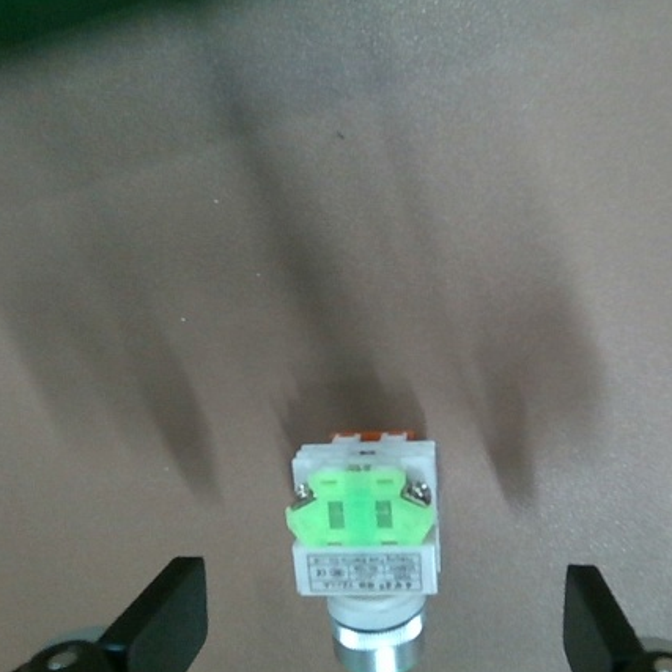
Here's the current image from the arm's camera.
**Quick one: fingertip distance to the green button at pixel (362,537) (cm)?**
2.3cm.

